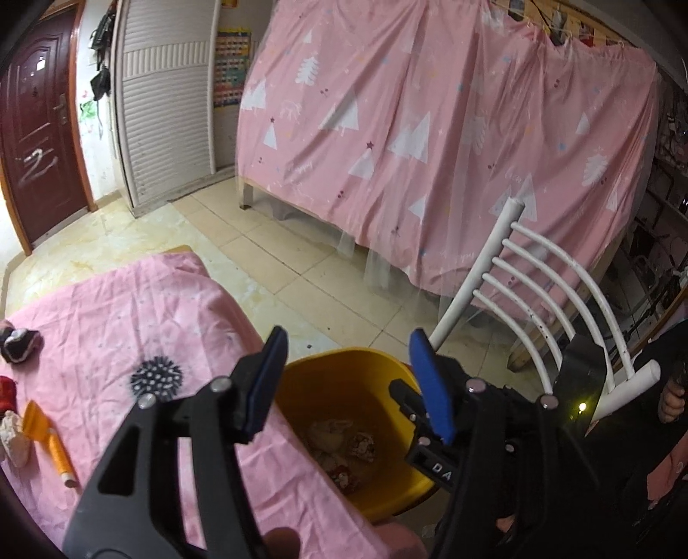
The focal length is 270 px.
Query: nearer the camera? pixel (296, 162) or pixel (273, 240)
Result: pixel (296, 162)
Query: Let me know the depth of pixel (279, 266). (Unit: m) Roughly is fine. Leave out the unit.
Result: 1.4
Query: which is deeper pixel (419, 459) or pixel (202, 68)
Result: pixel (202, 68)
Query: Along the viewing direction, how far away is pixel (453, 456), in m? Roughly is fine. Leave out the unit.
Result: 0.1
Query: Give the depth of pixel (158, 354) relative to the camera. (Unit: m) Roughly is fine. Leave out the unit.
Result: 0.2
